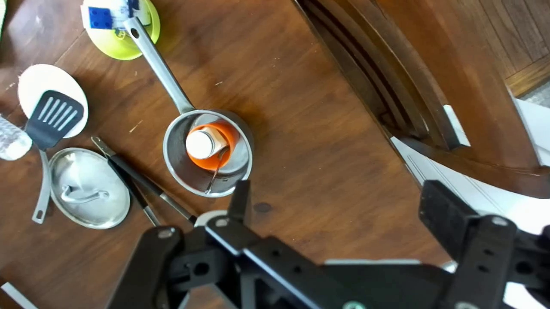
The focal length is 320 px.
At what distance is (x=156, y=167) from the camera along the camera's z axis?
64.5 centimetres

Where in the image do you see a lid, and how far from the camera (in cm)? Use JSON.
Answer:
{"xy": [87, 210], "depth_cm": 70.3}

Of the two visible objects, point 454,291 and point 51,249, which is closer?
point 454,291

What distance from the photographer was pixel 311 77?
0.536m

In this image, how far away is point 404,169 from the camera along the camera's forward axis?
570 mm

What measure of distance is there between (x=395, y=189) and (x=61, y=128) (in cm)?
64.1

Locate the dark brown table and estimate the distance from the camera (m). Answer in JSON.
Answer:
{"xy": [300, 150], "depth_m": 0.584}

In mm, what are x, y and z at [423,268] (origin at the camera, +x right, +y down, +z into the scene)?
(44, 34, 96)

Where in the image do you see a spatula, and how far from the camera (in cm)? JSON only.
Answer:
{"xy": [56, 113], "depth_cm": 60.5}

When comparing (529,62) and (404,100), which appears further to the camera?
(529,62)

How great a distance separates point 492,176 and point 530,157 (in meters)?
0.055

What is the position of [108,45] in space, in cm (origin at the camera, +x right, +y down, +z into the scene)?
(-28.4, -18.8, 53.5)

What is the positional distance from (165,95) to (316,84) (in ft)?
0.911

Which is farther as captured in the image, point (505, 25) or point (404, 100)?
point (505, 25)

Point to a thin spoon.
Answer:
(216, 174)

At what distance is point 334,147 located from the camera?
57.3cm

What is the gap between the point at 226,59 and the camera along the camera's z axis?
54.7 cm

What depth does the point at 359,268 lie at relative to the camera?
9.5 cm

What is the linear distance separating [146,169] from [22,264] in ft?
1.592

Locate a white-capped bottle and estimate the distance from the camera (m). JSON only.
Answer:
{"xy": [200, 145], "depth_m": 0.480}

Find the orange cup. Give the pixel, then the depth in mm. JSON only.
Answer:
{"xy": [231, 135], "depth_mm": 522}

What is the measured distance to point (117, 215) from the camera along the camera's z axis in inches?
27.42

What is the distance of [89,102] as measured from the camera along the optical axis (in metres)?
0.614
